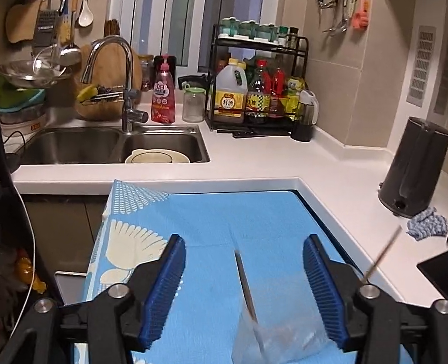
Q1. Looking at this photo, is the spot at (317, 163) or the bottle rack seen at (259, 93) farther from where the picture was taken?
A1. The bottle rack seen at (259, 93) is the farther one.

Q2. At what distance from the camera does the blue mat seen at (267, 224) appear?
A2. Depth: 610 millimeters.

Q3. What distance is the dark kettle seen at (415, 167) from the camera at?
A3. 502 millimeters from the camera.

